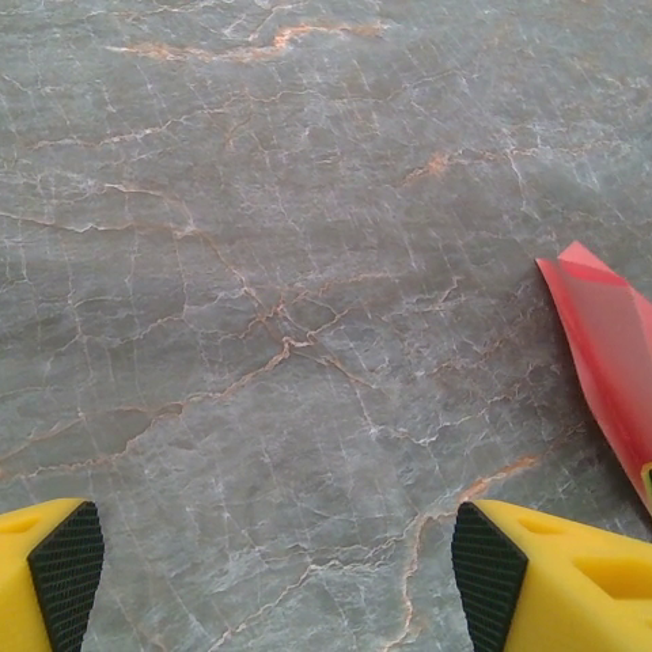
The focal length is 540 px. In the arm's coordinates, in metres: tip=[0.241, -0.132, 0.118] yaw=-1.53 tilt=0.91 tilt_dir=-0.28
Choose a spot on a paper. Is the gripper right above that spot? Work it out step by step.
Paper: at (644, 370)
Spot straight below the gripper: (164, 538)
Error right in the image ≈ 0.227 m
Error up in the image ≈ 0.078 m
Image right, in the arm's axes = (cos(yaw), sin(yaw)) = (cos(-1.53), sin(-1.53)) = (0.041, -0.999)
Image up, in the arm's axes = (-sin(yaw), cos(yaw)) = (0.999, 0.041)
Move = error right × image right + error up × image up = 0.227 × (0.041, -0.999) + 0.078 × (0.999, 0.041) = (0.087, -0.224) m
Goal = tip + move = (0.241, -0.132) + (0.087, -0.224) = (0.328, -0.356) m
Length of the move = √(0.087² + (-0.224)²) = 0.240 m
Lined up (within 0.02 m)? 0.240 ≥ 0.02, so no
